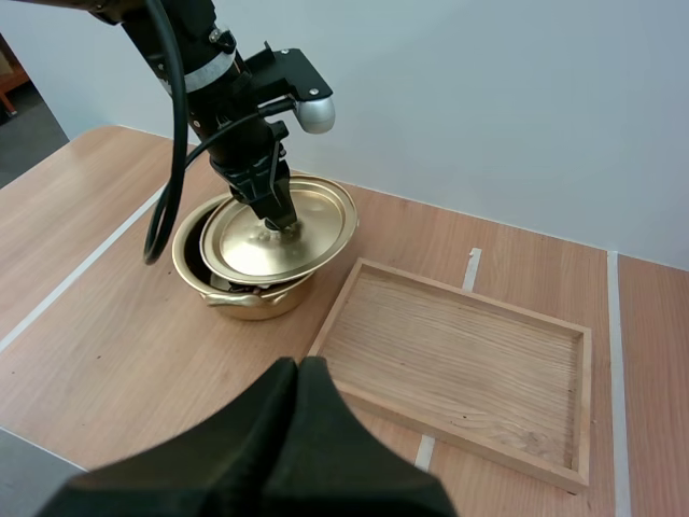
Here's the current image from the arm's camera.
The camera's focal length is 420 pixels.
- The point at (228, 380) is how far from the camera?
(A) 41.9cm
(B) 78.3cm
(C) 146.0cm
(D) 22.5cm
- A
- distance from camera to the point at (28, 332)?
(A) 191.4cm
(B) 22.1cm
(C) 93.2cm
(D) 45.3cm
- D
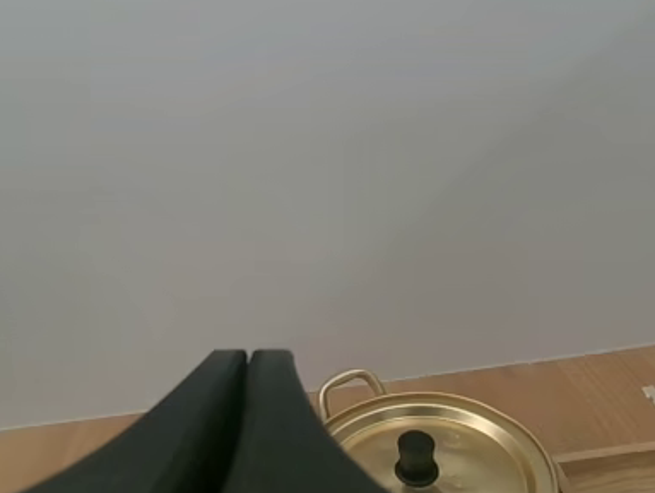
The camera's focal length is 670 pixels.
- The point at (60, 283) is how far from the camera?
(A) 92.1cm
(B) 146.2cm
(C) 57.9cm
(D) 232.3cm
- C
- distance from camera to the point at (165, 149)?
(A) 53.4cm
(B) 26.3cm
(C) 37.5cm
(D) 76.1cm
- A
